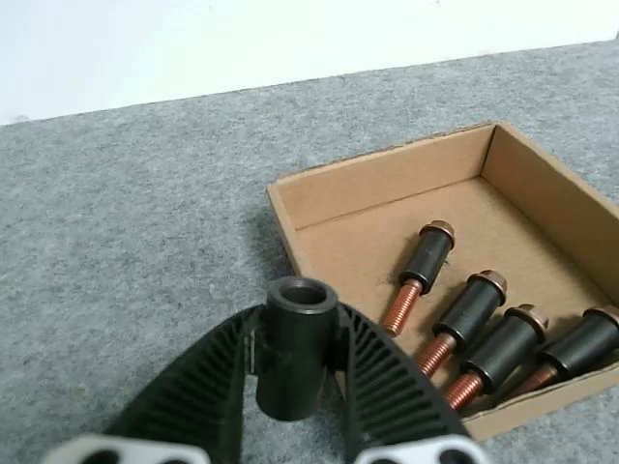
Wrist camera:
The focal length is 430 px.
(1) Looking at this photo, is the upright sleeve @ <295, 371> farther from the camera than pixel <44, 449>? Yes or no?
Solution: no
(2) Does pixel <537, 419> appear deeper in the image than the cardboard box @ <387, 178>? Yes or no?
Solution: no
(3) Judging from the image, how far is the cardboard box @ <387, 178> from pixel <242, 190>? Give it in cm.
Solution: 10.4
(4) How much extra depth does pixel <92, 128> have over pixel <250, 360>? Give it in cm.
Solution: 28.0
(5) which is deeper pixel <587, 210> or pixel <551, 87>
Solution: pixel <551, 87>
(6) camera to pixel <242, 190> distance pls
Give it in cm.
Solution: 30.8
